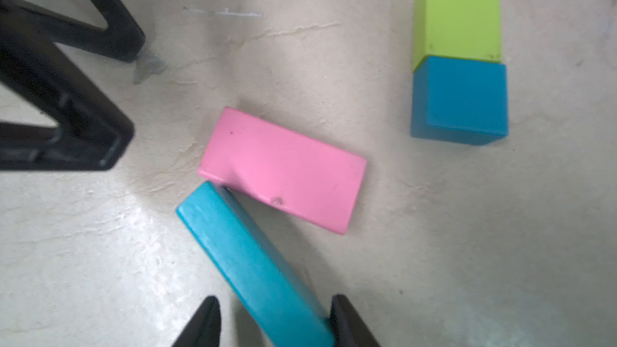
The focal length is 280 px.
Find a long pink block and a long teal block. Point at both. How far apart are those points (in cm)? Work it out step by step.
Long pink block: at (302, 175), depth ≈ 10.4 cm
Long teal block: at (286, 310), depth ≈ 8.6 cm
Gap in the image plane ≈ 3.9 cm
Depth gap = 10.4 - 8.6 = 1.8 cm
Distance = √(gap in the image plane² + depth gap²) = √(3.9² + 1.8²) = 4.3 cm
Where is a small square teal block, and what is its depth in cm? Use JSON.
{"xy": [460, 89], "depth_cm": 10.8}
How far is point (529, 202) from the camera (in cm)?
11.2
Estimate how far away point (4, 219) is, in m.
0.12
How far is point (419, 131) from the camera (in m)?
0.11
